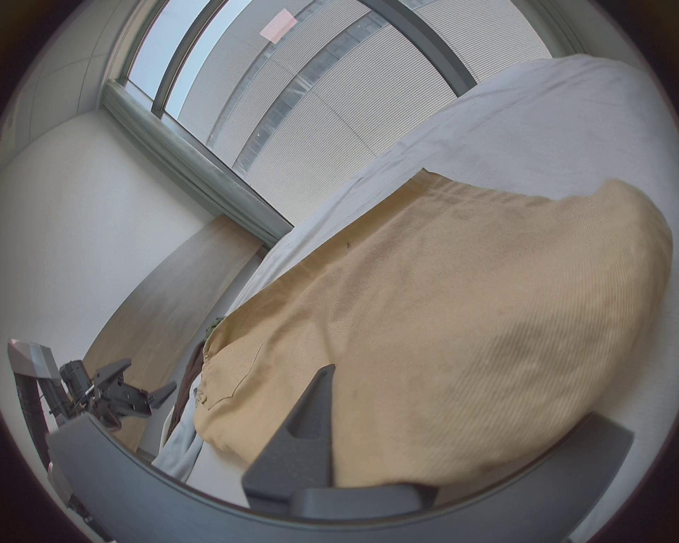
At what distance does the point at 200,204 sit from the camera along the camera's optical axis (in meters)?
1.15

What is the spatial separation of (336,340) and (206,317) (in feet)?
3.34

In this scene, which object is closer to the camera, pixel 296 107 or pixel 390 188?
pixel 390 188

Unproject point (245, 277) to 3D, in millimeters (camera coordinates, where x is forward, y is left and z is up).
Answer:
(1172, 635, -36)

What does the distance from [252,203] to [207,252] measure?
1.415ft

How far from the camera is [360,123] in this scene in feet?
2.81

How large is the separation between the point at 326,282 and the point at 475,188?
151 mm

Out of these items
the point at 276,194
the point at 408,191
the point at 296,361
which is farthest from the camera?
the point at 276,194

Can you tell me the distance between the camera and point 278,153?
1.07 meters

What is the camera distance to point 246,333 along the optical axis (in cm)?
23.1

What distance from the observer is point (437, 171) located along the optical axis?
211 mm

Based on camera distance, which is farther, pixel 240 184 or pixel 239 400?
pixel 240 184

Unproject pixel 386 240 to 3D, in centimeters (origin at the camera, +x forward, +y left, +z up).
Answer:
(15.4, -4.1, 2.7)

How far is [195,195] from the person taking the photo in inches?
42.95

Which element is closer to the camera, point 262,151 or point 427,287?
point 427,287

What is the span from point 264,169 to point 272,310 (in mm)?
1281

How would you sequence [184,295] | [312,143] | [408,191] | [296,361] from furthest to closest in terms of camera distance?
[312,143] → [184,295] → [408,191] → [296,361]

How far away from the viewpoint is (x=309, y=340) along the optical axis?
12.9 centimetres

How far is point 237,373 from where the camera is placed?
6.23 inches

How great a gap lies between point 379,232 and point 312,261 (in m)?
0.09

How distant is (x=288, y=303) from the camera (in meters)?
0.21

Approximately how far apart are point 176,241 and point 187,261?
0.671ft

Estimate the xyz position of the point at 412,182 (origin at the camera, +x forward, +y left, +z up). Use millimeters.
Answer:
(175, -78, 95)
